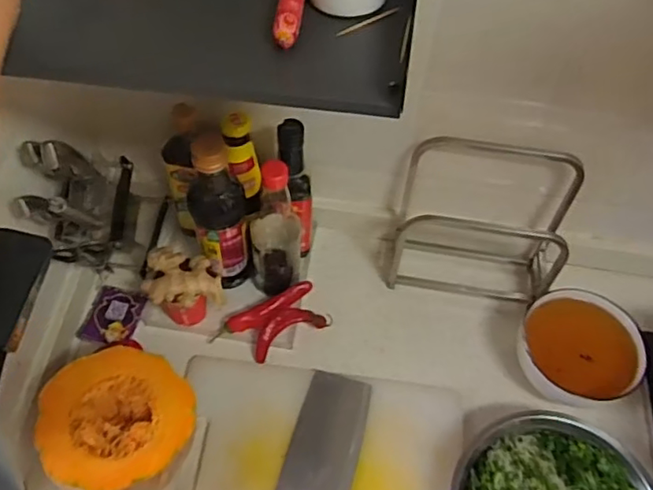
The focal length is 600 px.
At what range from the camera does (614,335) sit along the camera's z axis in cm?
81.1

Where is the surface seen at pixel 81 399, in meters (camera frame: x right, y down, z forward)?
(-0.286, 0.180, 0.675)

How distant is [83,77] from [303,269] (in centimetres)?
49.8

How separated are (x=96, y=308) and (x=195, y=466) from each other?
0.283m

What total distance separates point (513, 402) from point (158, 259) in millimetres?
517

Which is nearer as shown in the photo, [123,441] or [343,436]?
[123,441]

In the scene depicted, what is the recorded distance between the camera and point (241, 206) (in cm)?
76.3

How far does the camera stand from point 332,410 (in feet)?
2.549

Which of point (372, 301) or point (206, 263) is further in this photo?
point (372, 301)

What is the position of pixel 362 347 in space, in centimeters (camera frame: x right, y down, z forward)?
(5.1, 14.8, 85.0)

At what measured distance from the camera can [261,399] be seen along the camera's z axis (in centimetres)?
78.6

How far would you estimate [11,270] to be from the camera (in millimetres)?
339

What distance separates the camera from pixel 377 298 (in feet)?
2.898

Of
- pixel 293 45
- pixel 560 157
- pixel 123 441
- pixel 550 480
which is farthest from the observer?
pixel 560 157

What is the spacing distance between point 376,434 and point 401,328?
16.7 centimetres

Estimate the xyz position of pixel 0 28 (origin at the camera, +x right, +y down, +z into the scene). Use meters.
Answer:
(-0.207, -0.137, 0.376)

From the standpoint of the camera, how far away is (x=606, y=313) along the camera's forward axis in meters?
0.806

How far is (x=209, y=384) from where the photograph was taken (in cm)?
79.7

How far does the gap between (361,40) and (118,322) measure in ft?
1.876

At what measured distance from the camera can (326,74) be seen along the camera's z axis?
1.445 feet

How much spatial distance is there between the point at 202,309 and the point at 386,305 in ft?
0.878

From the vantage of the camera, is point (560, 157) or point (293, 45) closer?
point (293, 45)

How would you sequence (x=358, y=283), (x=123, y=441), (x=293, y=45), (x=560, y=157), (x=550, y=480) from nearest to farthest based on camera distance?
(x=293, y=45)
(x=123, y=441)
(x=550, y=480)
(x=560, y=157)
(x=358, y=283)
